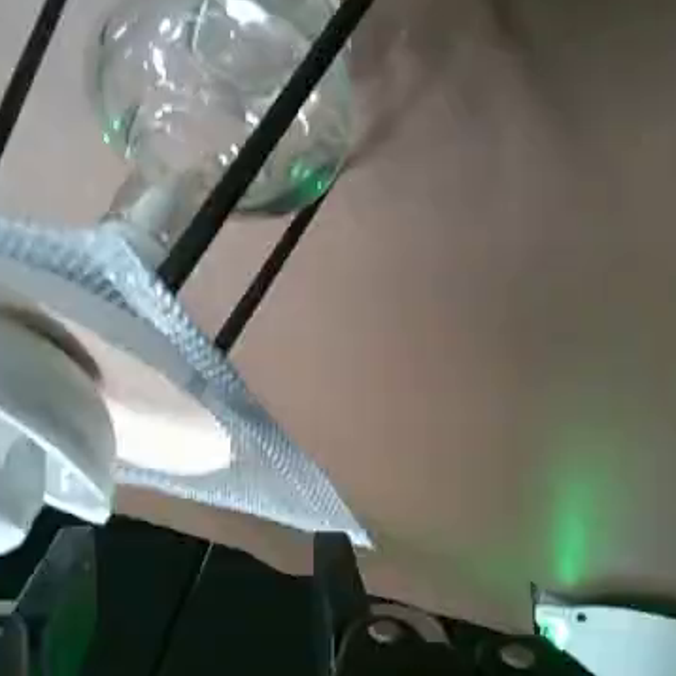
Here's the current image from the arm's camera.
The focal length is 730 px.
[request] Could you estimate how far the crucible at [50, 374] is from the fingertips of the gripper? Reply in plain English.
[reply] 52 mm in a straight line.
